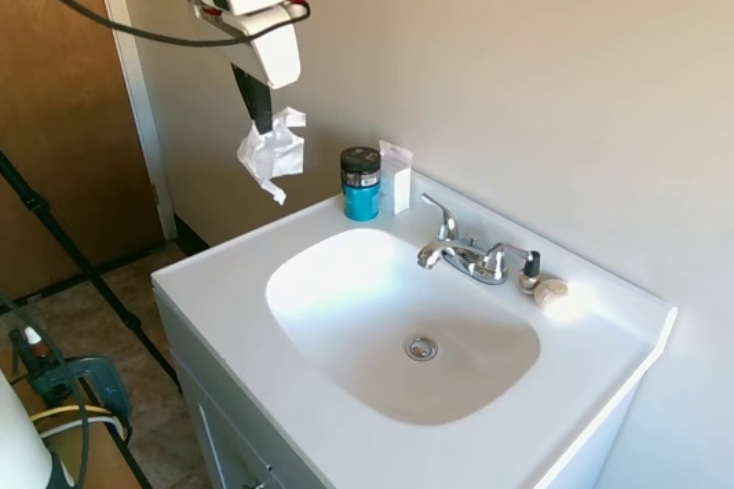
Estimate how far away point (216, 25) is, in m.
0.616
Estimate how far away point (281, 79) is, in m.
0.574
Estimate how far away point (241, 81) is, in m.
0.659
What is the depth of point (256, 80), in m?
0.642
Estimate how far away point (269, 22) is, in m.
0.541
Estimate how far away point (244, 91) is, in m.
0.668
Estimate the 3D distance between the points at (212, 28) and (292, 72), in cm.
13.7
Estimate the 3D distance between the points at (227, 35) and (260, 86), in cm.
7.0
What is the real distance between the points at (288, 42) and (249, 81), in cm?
10.2
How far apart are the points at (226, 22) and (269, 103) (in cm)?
11.1
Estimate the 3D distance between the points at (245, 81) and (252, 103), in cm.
2.9
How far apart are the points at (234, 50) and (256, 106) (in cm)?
7.8
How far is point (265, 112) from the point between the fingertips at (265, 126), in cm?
2.6
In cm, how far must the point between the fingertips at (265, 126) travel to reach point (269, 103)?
3.6
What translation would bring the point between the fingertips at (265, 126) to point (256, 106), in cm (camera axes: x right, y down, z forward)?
-0.1, -1.7, -3.6
